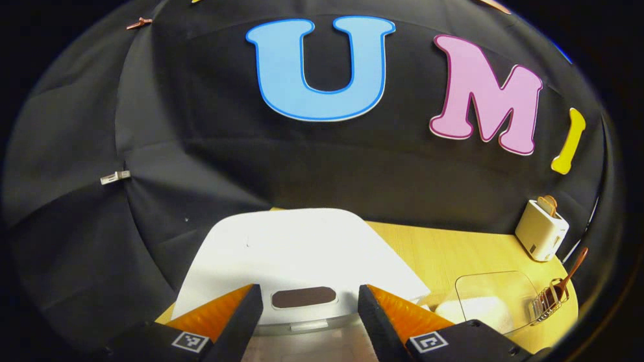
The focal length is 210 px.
I want the one farther from the camera, the point at 413,219 or the point at 186,334.
1. the point at 413,219
2. the point at 186,334
1
hey which is further back, the point at 221,199 or the point at 426,144
1. the point at 221,199
2. the point at 426,144
1
Depth comparison between the point at 216,147 and the point at 227,197: which is farther?
1. the point at 227,197
2. the point at 216,147
1
